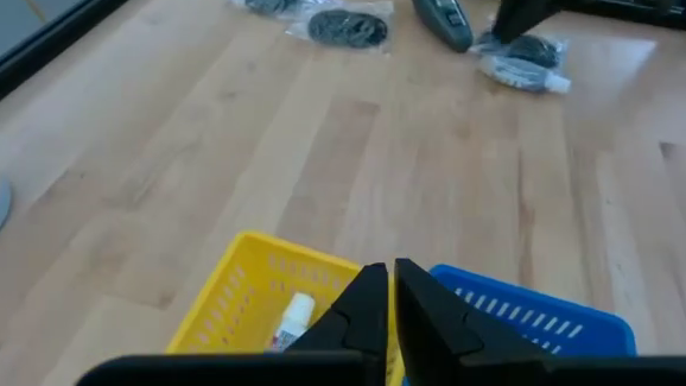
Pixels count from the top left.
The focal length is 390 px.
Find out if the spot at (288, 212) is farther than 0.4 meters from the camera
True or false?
False.
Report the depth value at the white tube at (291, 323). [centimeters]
Approximately 22.9 centimeters.
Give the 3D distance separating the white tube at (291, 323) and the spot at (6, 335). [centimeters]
Approximately 18.3 centimeters.
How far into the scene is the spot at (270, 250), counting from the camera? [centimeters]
Approximately 23.6 centimeters.
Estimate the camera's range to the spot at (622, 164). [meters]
Approximately 0.357 meters.
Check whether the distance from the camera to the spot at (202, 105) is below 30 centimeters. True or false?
False.
